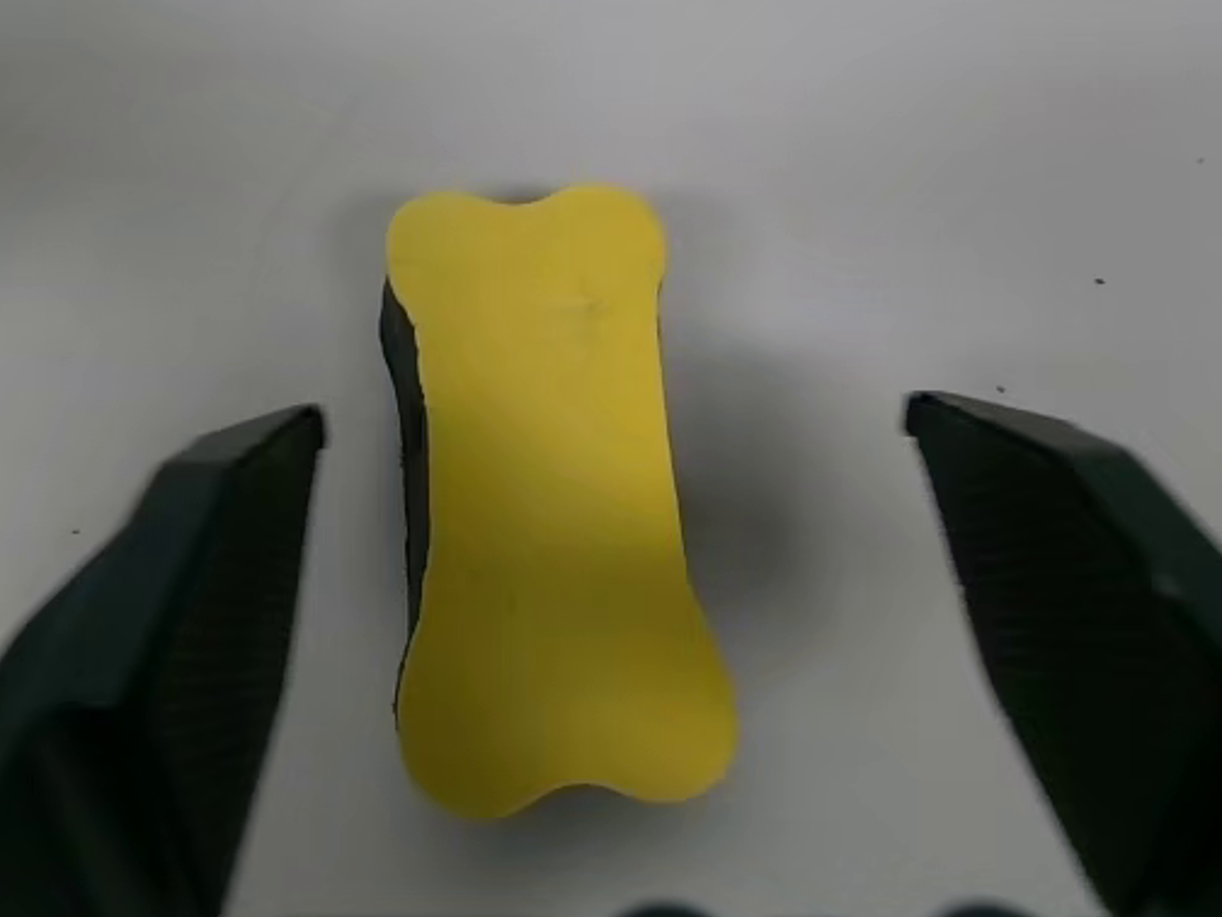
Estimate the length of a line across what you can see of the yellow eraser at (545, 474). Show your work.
Actual span: about 6.9 cm
Endpoints: (523, 202), (572, 787)
Span in the image = sqrt((572 - 523)^2 + (787 - 202)^2) = 587 px
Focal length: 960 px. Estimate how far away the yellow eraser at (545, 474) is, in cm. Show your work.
Distance = focal length * actual span / span in the image = 960 * 6.9 / 587 = 11.3 cm
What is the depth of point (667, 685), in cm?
10.3
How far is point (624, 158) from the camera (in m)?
0.144
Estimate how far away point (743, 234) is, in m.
0.141
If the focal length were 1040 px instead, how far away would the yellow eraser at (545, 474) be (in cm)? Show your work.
Distance = focal length * actual span / span in the image = 1040 * 6.9 / 587 = 12.2 cm
